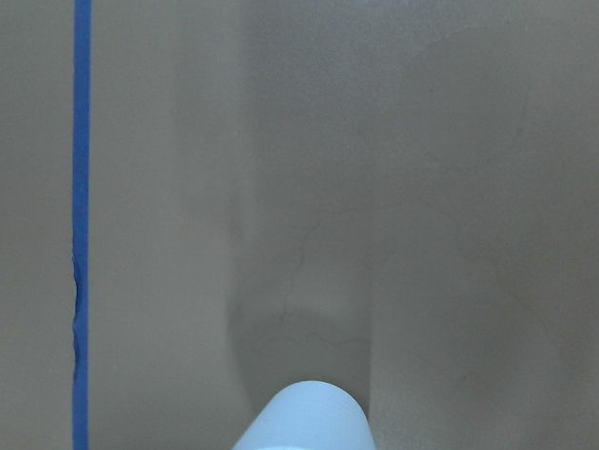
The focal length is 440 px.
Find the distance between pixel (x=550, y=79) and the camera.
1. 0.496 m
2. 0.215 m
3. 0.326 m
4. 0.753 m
2. 0.215 m
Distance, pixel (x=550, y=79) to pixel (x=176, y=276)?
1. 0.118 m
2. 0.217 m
2. 0.217 m
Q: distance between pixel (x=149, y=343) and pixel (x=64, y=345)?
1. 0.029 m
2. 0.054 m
2. 0.054 m
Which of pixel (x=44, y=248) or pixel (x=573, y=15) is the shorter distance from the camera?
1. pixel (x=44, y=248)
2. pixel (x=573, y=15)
2. pixel (x=573, y=15)
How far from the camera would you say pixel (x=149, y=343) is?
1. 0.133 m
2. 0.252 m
2. 0.252 m
